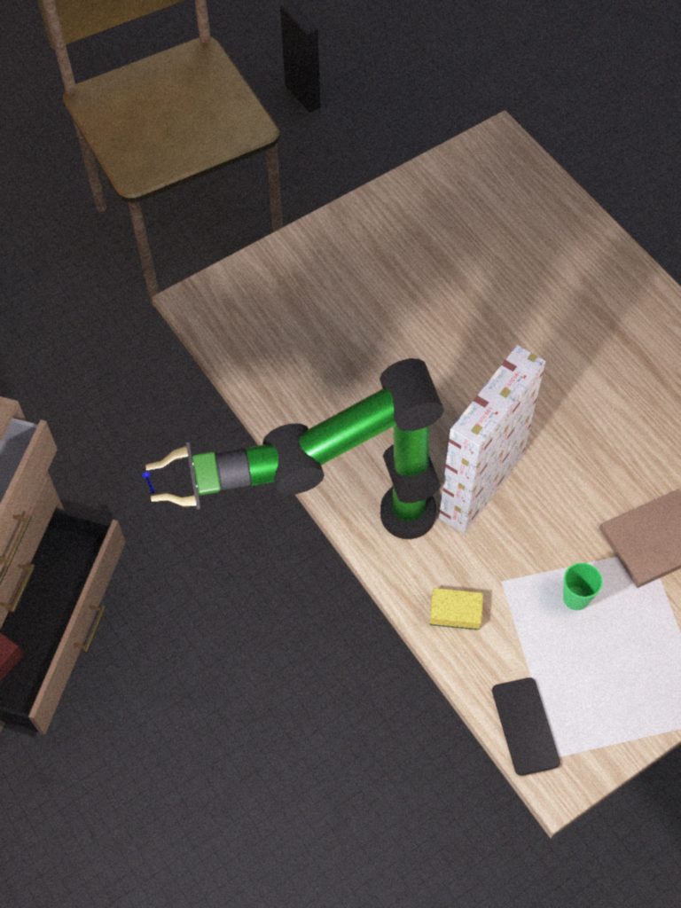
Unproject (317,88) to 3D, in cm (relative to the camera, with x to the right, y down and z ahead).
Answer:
(-6.7, -107.9, 383.6)

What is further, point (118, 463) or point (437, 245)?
point (118, 463)

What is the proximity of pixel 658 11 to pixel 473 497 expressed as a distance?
252.5cm

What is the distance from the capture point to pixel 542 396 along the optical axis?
2456mm

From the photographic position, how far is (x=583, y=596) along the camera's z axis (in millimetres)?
2251

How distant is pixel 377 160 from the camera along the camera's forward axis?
12.508 ft

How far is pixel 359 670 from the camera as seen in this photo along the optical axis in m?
3.044

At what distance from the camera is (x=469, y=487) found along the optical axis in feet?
7.110

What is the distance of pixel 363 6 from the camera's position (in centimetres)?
412.6

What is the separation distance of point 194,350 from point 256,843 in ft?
3.644

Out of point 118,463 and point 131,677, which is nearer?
point 131,677

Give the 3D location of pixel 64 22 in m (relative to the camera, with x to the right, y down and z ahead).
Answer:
(-0.669, -1.045, 3.150)

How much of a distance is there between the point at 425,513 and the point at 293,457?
0.416 m

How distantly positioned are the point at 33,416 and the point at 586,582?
171.3 cm

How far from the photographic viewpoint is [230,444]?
334.5cm

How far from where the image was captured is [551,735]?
2126 mm

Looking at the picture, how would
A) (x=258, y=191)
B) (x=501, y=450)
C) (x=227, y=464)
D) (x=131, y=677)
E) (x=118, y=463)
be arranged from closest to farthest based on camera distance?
(x=227, y=464) → (x=501, y=450) → (x=131, y=677) → (x=118, y=463) → (x=258, y=191)
